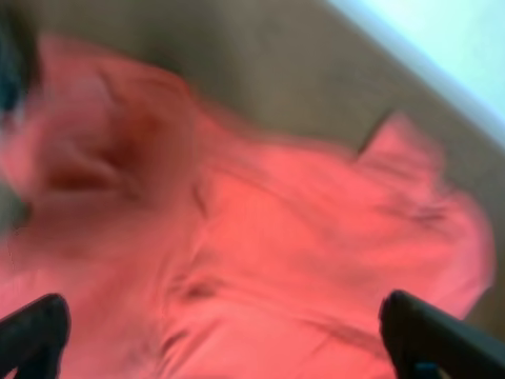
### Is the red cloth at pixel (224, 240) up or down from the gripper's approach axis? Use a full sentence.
In gripper coordinates, pointing straight at the red cloth at pixel (224, 240) requires the gripper to move down.

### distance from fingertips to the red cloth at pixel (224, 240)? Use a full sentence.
The distance separating the red cloth at pixel (224, 240) from the fingertips is 24.5 cm.

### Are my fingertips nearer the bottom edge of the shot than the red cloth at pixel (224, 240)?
Yes.

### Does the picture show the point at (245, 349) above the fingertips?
No.

